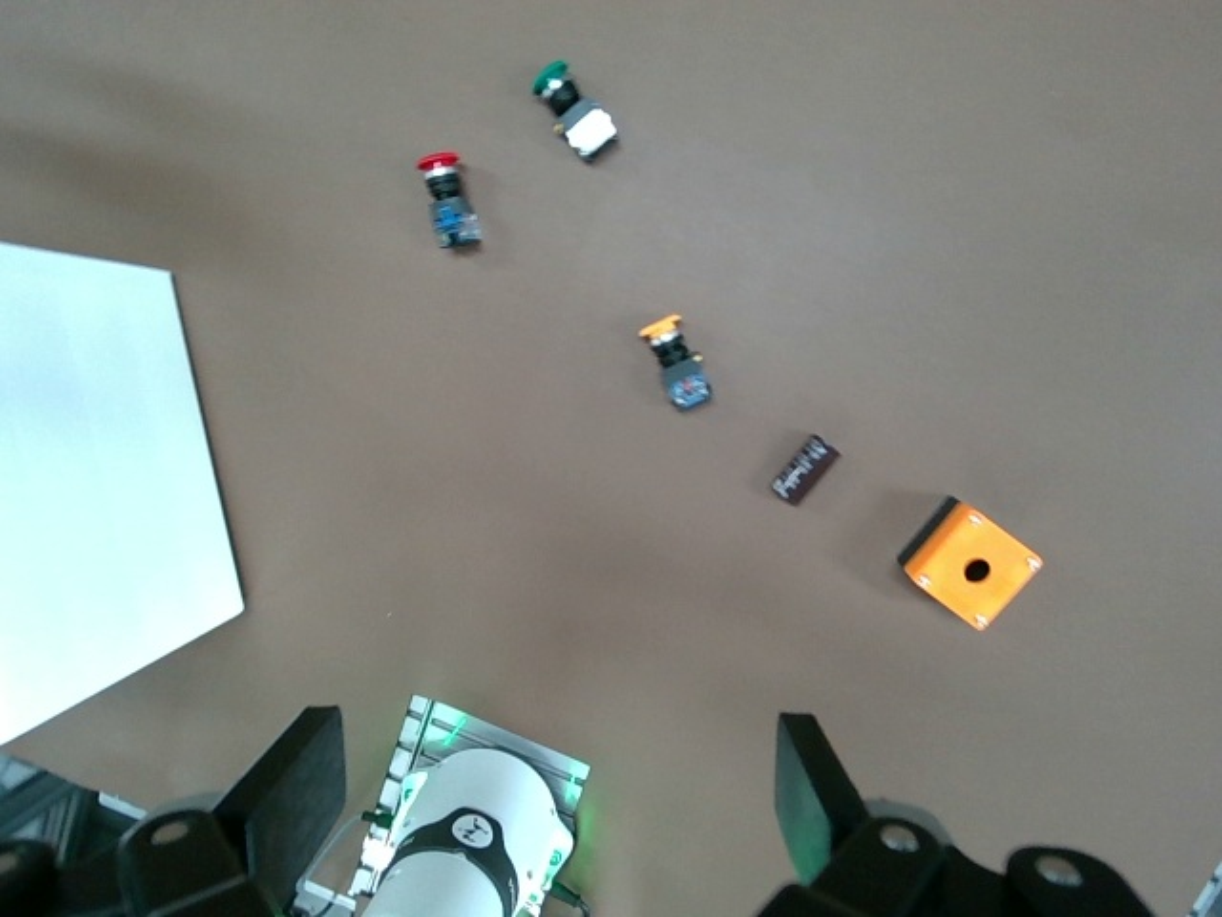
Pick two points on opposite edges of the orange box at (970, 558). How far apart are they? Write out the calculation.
Physical size ≈ 7.8 cm
Edge pixels: (939, 602), (996, 525)
Apparent size = √((996 − 939)² + (602 − 525)²) = 96 px
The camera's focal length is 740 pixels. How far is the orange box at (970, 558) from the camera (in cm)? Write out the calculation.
Depth = focal length × physical size / apparent size = 740 × 7.8 / 96 = 60.1 cm
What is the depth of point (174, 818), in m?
0.113
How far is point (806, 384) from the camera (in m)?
0.663
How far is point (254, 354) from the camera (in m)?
0.729
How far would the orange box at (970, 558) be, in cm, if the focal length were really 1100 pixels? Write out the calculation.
Depth = focal length × physical size / apparent size = 1100 × 7.8 / 96 = 89.4 cm
